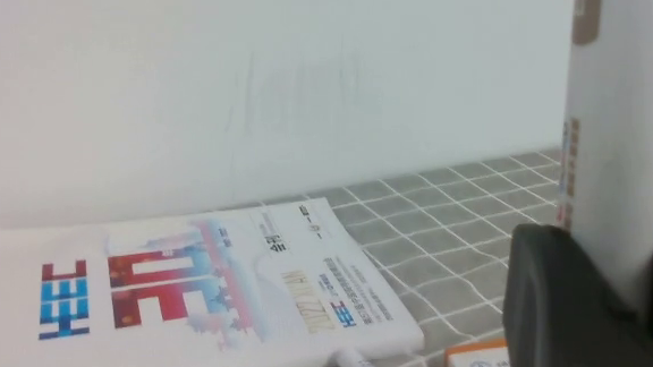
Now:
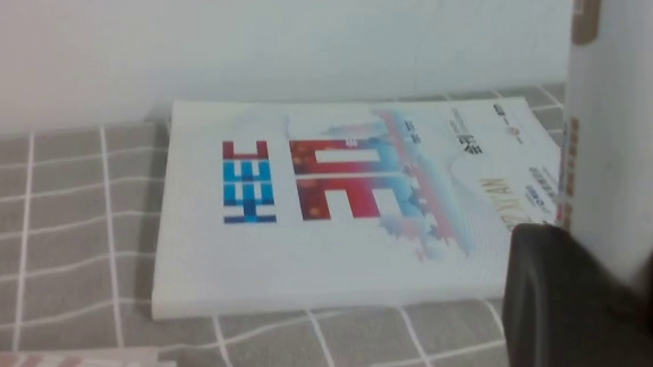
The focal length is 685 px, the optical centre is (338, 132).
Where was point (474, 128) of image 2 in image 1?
[281, 229]
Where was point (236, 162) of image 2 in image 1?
[54, 282]
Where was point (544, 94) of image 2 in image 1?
[347, 193]
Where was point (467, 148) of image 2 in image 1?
[273, 247]
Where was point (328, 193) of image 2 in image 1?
[141, 301]
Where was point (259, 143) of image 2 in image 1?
[78, 262]
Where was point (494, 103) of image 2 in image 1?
[300, 205]
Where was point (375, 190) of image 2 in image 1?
[186, 294]
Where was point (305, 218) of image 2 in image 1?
[117, 326]
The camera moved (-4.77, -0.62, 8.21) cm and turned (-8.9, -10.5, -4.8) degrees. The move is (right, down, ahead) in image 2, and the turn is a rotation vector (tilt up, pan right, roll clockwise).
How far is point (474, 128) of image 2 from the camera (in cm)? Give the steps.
Match in image 1: (281, 229)
Lens distortion: small
Without the rotation = (281, 229) rotated by (8.9, 10.5, 4.8) degrees = (404, 122)
Shift in x = 404 - 474 = -70 px
Pixels from centre = 404 - 338 = 66 px
Depth = (focal length * move right - pixels from centre * move ahead) / shift = (685 * (-4.77) - 66 * 8.21) / (-70) = (-3267.45 - 541.86) / (-70) = -3809.31 / (-70) = 54.4 cm
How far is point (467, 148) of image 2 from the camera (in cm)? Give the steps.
Match in image 1: (273, 247)
Lens distortion: small
Without the rotation = (273, 247) rotated by (8.9, 10.5, 4.8) degrees = (394, 139)
Shift in x = 394 - 467 = -73 px
Pixels from centre = 394 - 338 = 56 px
Depth = (focal length * move right - pixels from centre * move ahead) / shift = (685 * (-4.77) - 56 * 8.21) / (-73) = (-3267.45 - 459.76) / (-73) = -3727.21 / (-73) = 51.1 cm
